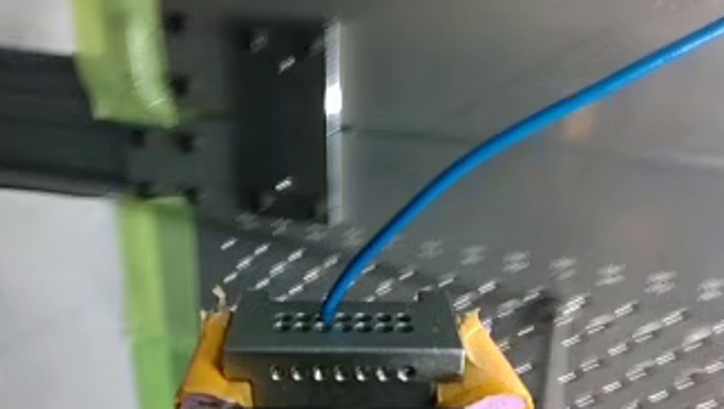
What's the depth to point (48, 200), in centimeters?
39.8 cm.
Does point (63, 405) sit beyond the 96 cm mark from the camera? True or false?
False.
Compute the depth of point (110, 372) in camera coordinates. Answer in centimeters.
42.2 cm.
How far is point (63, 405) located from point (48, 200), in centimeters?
15.0 cm.
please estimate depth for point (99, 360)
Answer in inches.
16.6 in.
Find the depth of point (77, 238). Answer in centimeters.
39.9 cm.
